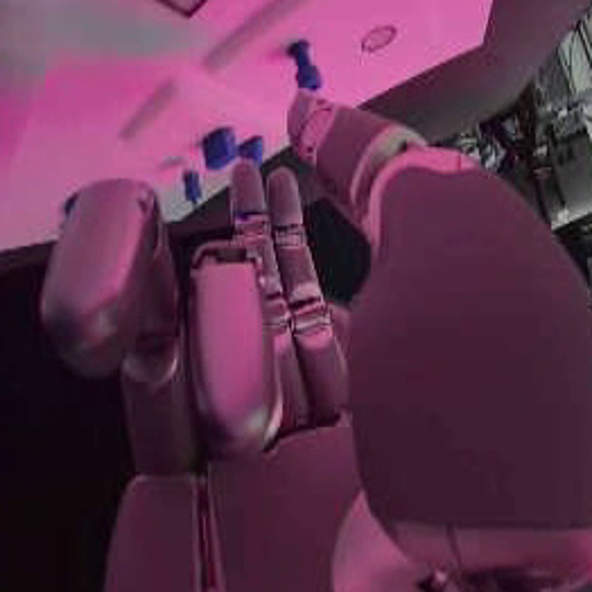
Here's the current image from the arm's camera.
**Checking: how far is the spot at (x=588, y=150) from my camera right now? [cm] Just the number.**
90

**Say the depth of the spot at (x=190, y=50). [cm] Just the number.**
12

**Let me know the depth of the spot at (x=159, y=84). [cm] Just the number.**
13

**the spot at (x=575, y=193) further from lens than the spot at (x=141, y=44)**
Yep

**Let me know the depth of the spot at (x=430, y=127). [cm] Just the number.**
42

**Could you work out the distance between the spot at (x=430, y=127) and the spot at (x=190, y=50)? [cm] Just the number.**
42

